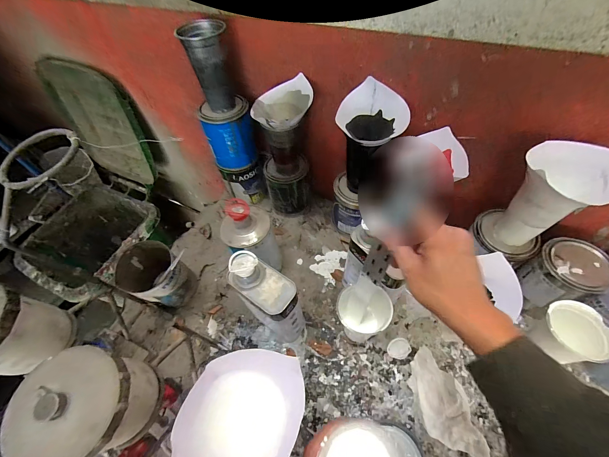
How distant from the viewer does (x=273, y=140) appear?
52.6cm

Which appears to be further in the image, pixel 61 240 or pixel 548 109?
pixel 61 240

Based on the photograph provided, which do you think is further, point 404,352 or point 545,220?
point 404,352

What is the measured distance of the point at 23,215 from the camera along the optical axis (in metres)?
1.00

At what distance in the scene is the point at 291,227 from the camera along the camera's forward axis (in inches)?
27.43

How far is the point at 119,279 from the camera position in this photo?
1.688 feet

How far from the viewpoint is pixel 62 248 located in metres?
1.08

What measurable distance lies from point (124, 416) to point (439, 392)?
44.7 cm

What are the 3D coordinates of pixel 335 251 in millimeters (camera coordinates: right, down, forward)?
(75, 56, 649)

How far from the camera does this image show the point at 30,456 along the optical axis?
231 millimetres

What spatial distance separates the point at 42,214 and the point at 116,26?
0.87 metres

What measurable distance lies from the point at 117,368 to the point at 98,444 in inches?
2.35

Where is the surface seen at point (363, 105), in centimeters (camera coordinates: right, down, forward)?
(10.2, -21.5, 47.8)

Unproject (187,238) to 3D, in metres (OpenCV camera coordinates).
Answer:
(-0.294, 0.025, 0.682)

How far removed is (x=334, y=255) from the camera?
64.4cm

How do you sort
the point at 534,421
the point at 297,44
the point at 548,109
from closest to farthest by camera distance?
1. the point at 534,421
2. the point at 548,109
3. the point at 297,44

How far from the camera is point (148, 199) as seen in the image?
1.05m

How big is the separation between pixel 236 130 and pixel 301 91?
151 millimetres

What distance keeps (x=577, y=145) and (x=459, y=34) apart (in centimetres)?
22.5

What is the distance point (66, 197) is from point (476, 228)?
58.13 inches

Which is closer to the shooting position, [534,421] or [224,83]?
[534,421]

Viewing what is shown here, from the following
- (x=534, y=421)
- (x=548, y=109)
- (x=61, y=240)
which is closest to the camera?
(x=534, y=421)

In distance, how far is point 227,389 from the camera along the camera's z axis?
10.96 inches
